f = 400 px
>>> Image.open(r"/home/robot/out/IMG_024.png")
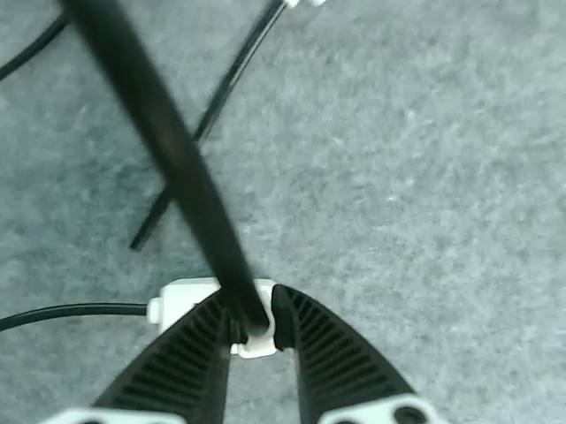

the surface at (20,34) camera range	0.184 m.
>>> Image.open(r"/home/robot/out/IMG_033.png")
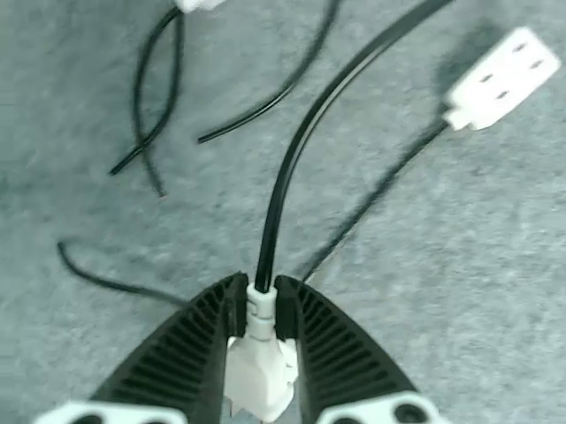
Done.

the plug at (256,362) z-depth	0.122 m.
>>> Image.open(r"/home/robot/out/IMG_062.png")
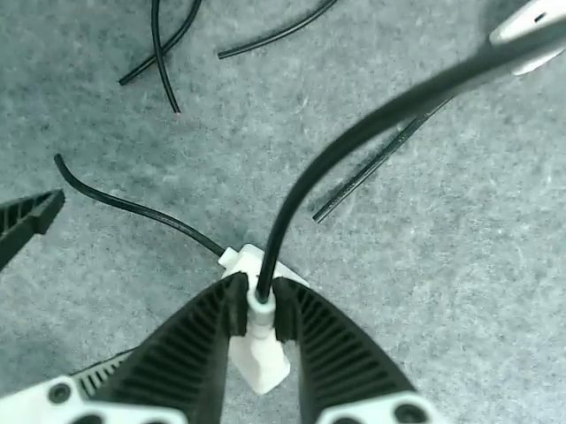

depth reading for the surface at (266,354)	0.124 m.
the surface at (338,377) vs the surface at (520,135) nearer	The surface at (338,377).
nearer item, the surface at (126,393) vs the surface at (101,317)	The surface at (126,393).
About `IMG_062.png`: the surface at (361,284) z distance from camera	0.243 m.
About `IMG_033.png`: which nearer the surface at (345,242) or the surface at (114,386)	The surface at (114,386).
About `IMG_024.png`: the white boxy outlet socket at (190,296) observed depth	0.168 m.
